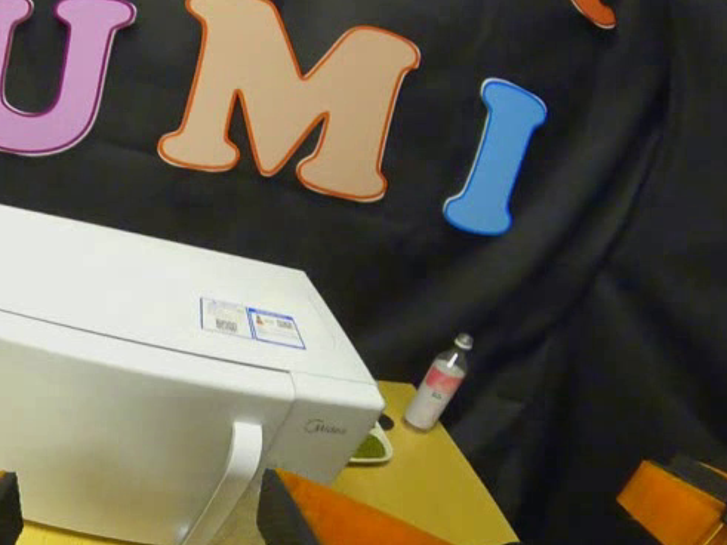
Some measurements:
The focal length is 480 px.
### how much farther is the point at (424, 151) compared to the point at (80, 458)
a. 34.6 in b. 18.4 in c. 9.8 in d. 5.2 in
b.

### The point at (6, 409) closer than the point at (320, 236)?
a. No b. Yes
b.

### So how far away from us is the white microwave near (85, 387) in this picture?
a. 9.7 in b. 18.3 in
a.

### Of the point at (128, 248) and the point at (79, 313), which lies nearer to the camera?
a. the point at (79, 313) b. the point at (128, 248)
a.

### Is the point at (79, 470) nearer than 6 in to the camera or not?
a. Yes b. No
b.

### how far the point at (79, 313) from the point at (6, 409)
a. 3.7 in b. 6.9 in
a.

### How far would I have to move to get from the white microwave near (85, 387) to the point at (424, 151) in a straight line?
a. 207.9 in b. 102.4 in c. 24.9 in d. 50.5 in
c.

